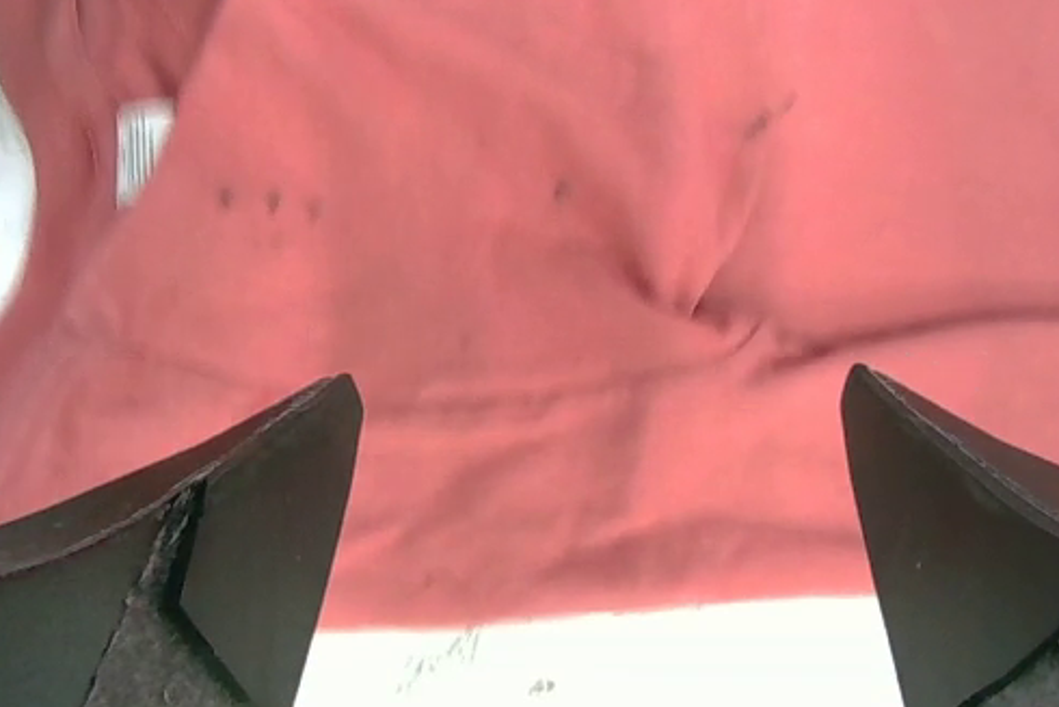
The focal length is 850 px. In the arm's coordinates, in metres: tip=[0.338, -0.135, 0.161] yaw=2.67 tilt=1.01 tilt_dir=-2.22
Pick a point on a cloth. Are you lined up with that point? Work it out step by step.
Cloth: at (621, 102)
Going straight down, the gripper lands at: (483, 390)
Gap right in the picture ≈ 0.047 m
Gap up in the picture ≈ 0.103 m
Picture right, in the arm's axes = (cos(yaw), sin(yaw)) = (cos(2.67), sin(2.67)) = (-0.891, 0.454)
Picture up, in the arm's axes = (-sin(yaw), cos(yaw)) = (-0.454, -0.891)
Move = gap right × picture right + gap up × picture up = 0.047 × (-0.891, 0.454) + 0.103 × (-0.454, -0.891) = (-0.089, -0.070) m
New position = tip + move = (0.338, -0.135) + (-0.089, -0.070) = (0.249, -0.205) m
Distance to move = √((-0.089)² + (-0.070)²) = 0.113 m
Lined up (within 0.02 m)? 0.113 ≥ 0.02, so no
